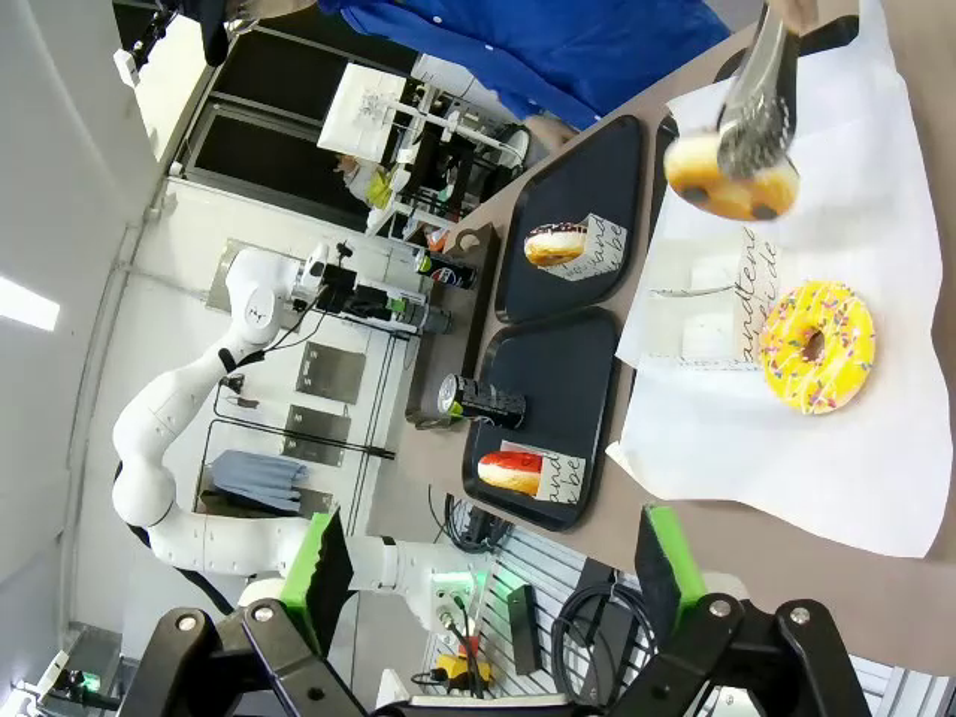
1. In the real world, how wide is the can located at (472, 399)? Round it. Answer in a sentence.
To grasp the can located at (472, 399), the gripper must open about 5 centimeters.
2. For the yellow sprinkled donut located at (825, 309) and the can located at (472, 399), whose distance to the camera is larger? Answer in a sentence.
Of the yellow sprinkled donut located at (825, 309) and the can located at (472, 399), the more remote from the camera is the can.
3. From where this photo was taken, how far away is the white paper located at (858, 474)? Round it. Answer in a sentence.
The estimated depth of the white paper located at (858, 474) from the camera is 28 centimeters.
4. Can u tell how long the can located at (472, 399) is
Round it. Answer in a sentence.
At its longest, the can located at (472, 399) measures roughly 12 centimeters.
